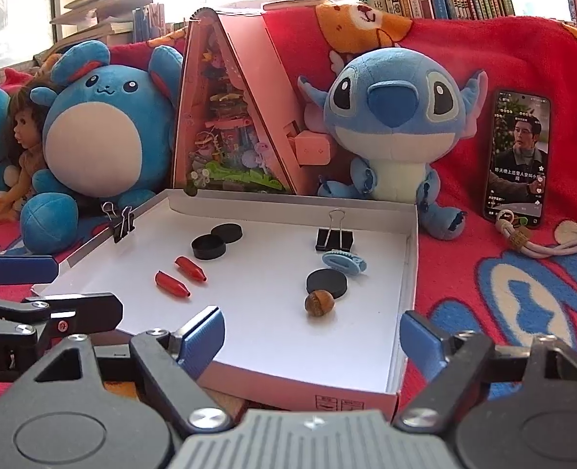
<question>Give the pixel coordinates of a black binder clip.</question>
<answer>(333, 237)</answer>
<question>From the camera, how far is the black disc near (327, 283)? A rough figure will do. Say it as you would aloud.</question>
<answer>twenty-nine centimetres</answer>
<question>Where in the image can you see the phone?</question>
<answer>(518, 159)</answer>
